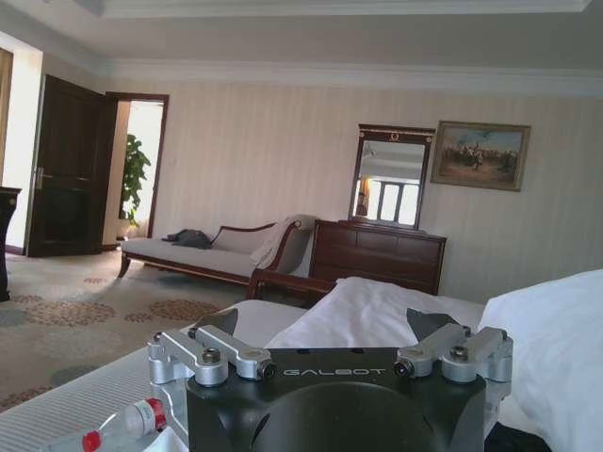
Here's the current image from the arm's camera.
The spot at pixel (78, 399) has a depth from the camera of 32.0 inches.
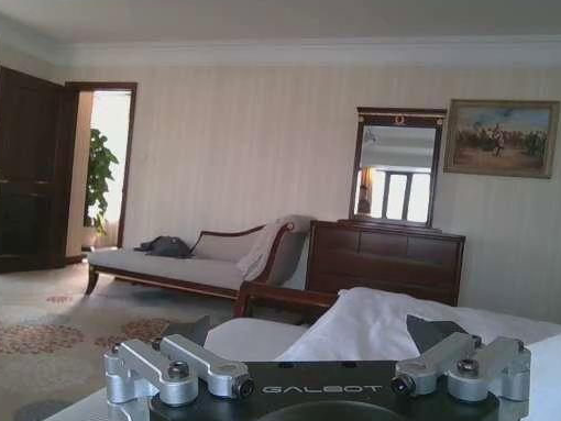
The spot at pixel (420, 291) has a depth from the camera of 124.6 inches.
